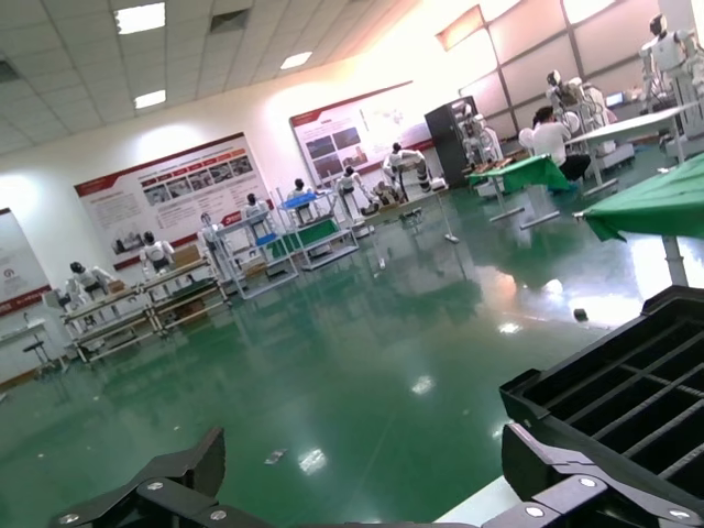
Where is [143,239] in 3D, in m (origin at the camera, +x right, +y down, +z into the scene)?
(-3.374, -0.373, 7.055)

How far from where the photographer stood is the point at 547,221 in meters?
4.59

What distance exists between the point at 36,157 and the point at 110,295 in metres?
2.69

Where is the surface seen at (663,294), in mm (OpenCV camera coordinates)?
(457, 47, 619)

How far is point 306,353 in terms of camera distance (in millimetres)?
3590

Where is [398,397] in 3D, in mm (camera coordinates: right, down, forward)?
(285, 780, 2480)

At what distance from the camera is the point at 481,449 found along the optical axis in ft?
6.08

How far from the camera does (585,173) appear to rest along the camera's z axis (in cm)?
547.4

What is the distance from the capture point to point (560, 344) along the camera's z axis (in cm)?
235.5

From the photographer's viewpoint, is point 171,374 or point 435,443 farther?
point 171,374

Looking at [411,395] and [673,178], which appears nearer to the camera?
[673,178]

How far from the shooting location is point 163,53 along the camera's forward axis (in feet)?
17.65

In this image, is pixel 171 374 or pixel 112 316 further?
pixel 112 316

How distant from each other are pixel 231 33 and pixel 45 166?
12.140ft

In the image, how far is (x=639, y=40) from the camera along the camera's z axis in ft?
18.78

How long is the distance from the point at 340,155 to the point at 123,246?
4047 mm

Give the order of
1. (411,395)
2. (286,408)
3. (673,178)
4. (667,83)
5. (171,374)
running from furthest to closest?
(667,83) → (171,374) → (286,408) → (411,395) → (673,178)

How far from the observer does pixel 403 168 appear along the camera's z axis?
16.236 ft

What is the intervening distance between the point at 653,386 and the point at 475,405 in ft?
5.76

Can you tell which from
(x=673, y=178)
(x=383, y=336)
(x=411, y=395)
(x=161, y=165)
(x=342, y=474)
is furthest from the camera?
(x=161, y=165)

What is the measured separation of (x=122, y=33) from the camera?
462.5cm

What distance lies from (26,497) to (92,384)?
2137 mm

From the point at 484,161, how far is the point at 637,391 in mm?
6124
